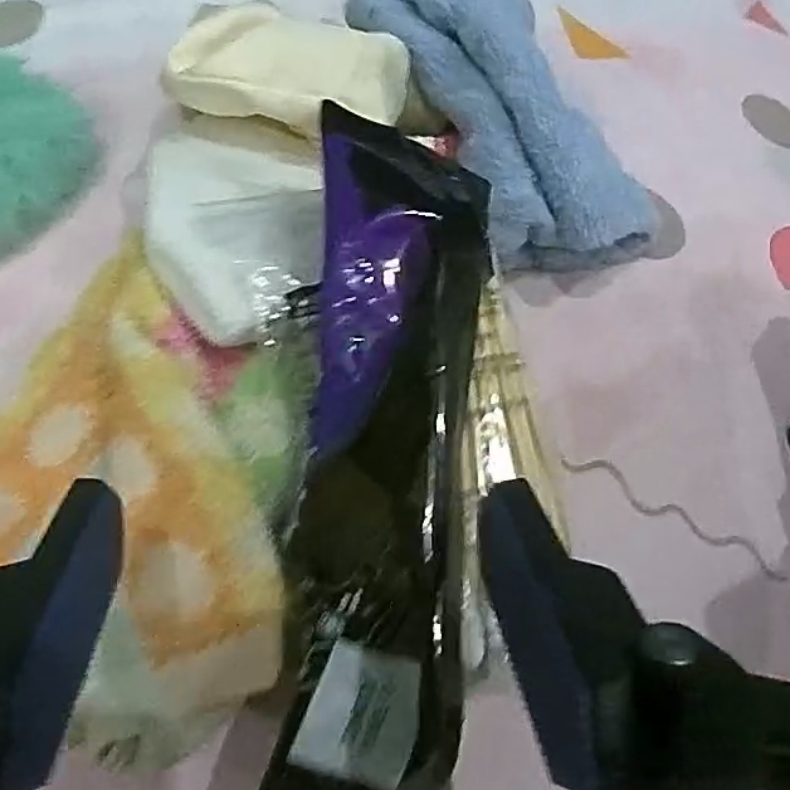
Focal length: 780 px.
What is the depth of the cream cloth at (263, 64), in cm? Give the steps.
Physical size: about 6.3 cm
Edges: (175, 44), (405, 97)
Size in pixels = sqrt((405 - 175)^2 + (97 - 44)^2) = 236 px
Distance from the camera = focal length * physical size / size in pixels = 780 * 6.3 / 236 = 20.8 cm
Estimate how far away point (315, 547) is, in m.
0.145
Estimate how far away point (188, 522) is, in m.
0.147
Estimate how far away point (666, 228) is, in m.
0.241
